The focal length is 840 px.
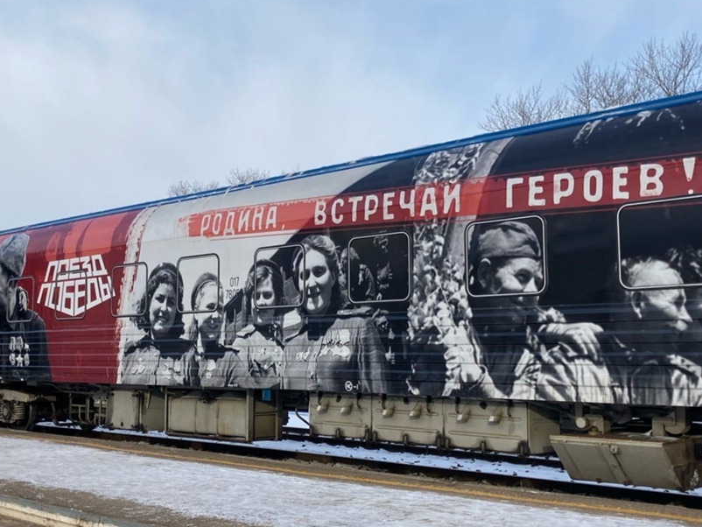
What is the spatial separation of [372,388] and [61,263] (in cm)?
674

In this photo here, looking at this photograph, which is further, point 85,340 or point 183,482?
point 85,340

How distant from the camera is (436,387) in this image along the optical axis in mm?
8853

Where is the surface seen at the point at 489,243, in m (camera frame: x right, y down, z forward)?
(1.41, -0.20, 8.60)

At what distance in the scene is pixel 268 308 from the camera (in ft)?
34.6

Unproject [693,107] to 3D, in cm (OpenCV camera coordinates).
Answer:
(306, -140, 768)

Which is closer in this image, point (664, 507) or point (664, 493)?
point (664, 507)

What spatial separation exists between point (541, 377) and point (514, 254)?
124 centimetres

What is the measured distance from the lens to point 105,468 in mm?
9299

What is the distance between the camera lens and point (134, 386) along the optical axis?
12772mm

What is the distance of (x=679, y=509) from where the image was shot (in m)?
7.09

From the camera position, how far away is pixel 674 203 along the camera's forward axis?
7436 mm

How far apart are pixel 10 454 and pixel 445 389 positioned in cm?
578

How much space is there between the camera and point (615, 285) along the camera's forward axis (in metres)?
7.69

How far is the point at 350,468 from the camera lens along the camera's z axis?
9847mm

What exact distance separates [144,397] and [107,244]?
2485mm

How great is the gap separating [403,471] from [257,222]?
365 centimetres

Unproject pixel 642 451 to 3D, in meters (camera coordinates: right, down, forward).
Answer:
(2.56, 1.66, 7.49)

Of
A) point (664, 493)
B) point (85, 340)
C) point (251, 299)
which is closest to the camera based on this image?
point (664, 493)

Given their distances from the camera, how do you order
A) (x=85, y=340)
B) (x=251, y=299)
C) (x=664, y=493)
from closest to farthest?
1. (x=664, y=493)
2. (x=251, y=299)
3. (x=85, y=340)

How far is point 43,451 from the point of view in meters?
10.9

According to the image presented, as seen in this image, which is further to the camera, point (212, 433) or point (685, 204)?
point (212, 433)

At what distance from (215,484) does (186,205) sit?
522 centimetres
